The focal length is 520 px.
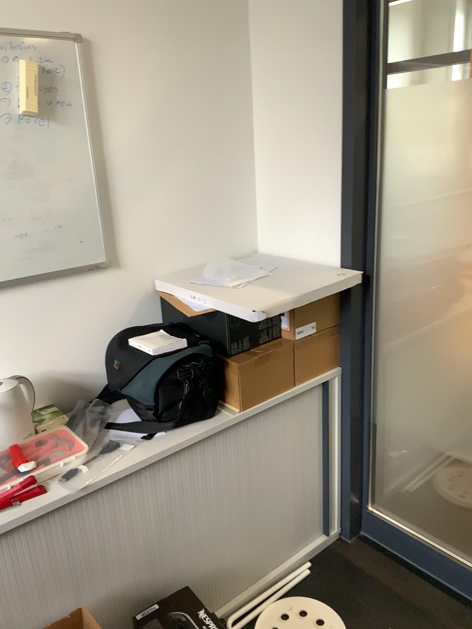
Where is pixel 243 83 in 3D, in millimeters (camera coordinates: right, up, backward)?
(32, 854, -1992)

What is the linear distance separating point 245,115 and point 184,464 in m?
1.31

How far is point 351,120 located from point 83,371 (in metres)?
1.23

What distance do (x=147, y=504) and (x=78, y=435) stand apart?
288 millimetres

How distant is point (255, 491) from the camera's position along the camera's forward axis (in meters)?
1.85

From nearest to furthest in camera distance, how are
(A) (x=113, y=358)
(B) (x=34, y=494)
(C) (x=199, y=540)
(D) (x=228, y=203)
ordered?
1. (B) (x=34, y=494)
2. (A) (x=113, y=358)
3. (C) (x=199, y=540)
4. (D) (x=228, y=203)

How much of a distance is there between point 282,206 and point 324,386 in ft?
2.33

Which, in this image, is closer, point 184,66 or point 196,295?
point 196,295

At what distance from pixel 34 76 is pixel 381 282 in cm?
136

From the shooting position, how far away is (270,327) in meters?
1.79

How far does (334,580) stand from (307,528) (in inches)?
8.1

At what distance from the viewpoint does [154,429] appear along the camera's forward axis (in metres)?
1.60

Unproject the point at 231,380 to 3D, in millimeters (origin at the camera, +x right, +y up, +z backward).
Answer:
(-12, -233, -1666)

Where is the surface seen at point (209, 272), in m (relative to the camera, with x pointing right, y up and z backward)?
(-0.09, 0.12, -1.87)

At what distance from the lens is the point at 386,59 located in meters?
2.15

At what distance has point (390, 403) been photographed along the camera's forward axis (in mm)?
2504

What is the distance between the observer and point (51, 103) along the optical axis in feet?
5.02

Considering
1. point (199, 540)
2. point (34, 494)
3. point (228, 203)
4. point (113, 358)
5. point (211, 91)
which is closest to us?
point (34, 494)

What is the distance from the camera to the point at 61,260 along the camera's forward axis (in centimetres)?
165

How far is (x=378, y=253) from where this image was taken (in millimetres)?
1882

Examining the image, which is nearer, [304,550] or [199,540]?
[199,540]

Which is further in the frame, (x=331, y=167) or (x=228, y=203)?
(x=228, y=203)

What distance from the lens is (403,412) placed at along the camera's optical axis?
101 inches
